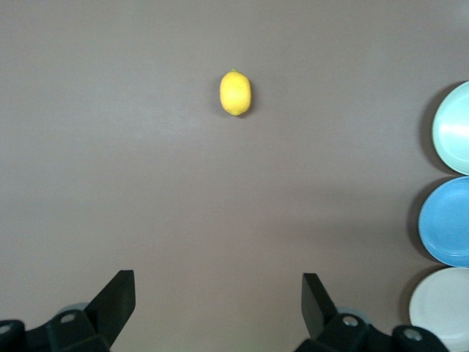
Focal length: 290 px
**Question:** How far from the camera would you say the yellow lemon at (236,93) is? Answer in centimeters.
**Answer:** 55.2 cm.

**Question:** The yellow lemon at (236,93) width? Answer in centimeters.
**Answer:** 6.5 cm.

